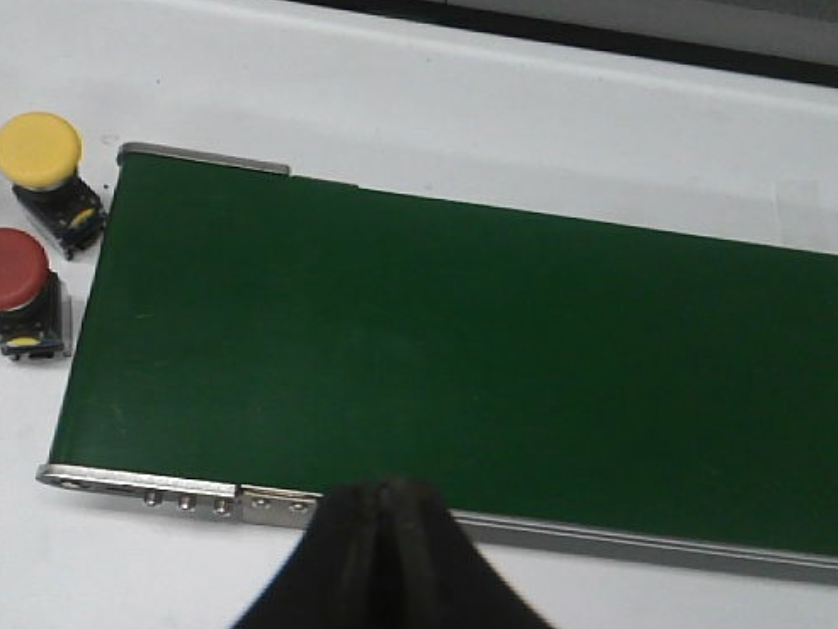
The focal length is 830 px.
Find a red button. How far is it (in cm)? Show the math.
Pixel: (0, 267)
Edges: (0, 228), (0, 310)
Size in pixels = 310 - 228 = 82 px
Actual size ≈ 3.7 cm
Distance from the camera = focal length × actual size / size in pixels = 830 × 3.7 / 82 = 37.5 cm
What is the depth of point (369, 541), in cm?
10.1
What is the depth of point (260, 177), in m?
0.39
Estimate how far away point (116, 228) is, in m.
0.38
